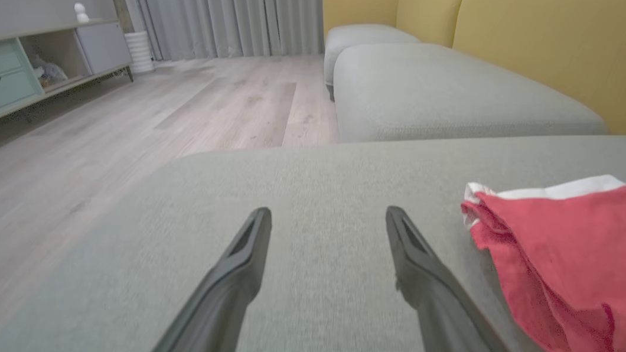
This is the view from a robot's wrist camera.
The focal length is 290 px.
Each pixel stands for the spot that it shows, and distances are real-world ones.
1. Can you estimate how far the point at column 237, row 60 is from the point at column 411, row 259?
362.9 cm
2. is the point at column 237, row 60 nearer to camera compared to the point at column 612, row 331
No
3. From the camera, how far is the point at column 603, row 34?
64.6 cm
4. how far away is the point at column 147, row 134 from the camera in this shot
154.0 cm
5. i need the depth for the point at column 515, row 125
57.7 cm
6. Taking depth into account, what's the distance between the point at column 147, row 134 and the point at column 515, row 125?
160.3 cm
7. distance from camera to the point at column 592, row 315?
12.9 cm
